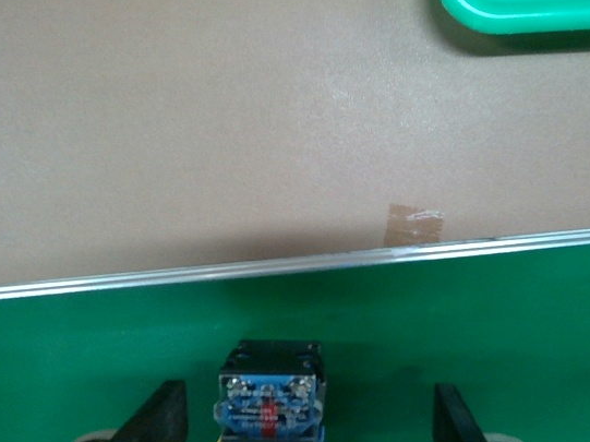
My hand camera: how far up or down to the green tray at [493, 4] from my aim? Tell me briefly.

It's 16.4 cm up.

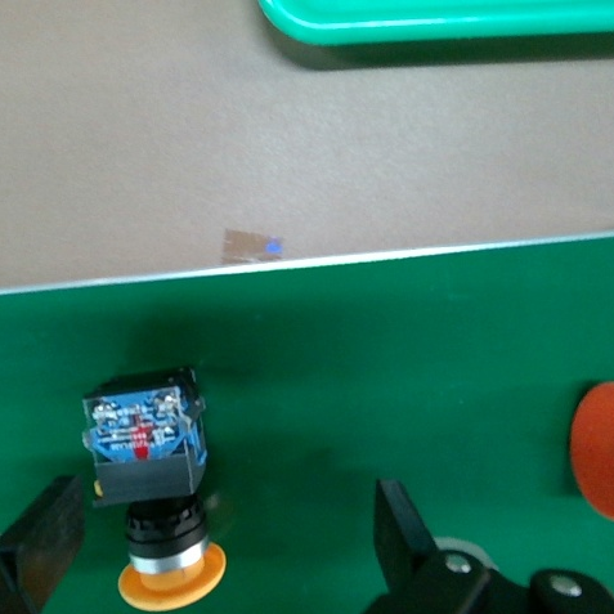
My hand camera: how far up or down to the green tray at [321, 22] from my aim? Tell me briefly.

It's 17.6 cm up.

